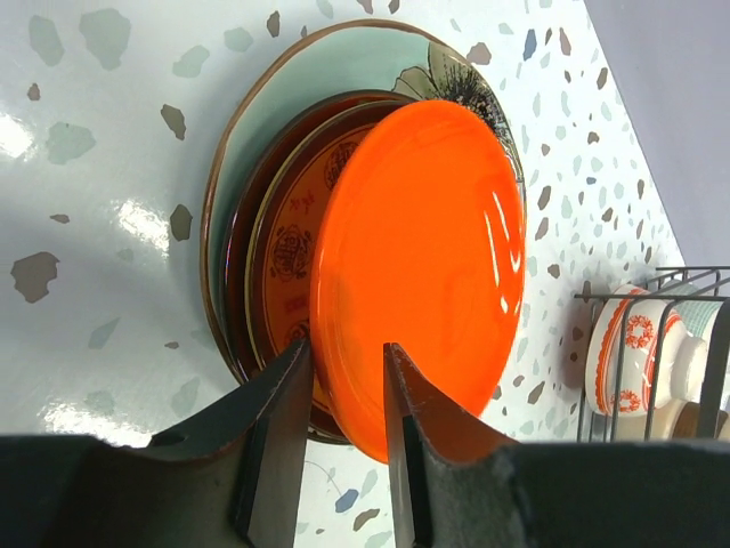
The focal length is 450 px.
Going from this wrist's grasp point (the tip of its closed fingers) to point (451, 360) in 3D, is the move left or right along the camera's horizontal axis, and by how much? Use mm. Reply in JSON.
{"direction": "right", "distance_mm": 48}

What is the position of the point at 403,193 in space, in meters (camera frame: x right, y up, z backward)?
(0.013, 0.036, -0.193)

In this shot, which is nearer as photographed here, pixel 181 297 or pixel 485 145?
pixel 181 297

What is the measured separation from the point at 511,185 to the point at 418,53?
0.078 meters

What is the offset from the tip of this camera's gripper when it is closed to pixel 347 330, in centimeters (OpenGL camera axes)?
(-0.2, 0.3, -2.9)

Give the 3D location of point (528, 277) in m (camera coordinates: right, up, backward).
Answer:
(0.115, 0.000, -0.327)

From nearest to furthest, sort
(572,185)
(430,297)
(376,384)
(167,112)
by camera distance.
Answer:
(167,112), (376,384), (430,297), (572,185)

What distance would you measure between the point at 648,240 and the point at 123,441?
487 mm

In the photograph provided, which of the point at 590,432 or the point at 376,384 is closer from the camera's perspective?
the point at 376,384

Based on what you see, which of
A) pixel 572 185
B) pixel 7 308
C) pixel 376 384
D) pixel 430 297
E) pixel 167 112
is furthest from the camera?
pixel 572 185

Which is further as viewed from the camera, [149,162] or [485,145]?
[485,145]

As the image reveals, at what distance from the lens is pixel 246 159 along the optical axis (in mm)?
162

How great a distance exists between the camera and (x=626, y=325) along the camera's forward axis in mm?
326

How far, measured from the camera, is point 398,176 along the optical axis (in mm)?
188

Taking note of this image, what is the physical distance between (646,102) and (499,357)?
12.30 inches

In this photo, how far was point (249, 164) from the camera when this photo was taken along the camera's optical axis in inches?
6.43

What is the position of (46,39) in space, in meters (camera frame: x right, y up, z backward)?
(-0.104, 0.076, -0.140)

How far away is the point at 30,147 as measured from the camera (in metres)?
0.141

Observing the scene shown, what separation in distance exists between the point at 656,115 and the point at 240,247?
1.368 ft

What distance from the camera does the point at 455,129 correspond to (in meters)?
0.195

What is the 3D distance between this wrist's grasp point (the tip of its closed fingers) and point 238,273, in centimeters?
4.8

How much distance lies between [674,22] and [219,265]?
1.226 feet

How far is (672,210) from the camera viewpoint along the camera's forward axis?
479mm

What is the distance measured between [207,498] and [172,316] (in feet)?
0.448

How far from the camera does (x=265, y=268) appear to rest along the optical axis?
0.541 ft

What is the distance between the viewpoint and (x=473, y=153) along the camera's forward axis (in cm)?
20.8

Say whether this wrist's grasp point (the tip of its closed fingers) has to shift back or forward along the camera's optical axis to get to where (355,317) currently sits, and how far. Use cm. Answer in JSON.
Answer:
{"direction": "forward", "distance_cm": 3.4}
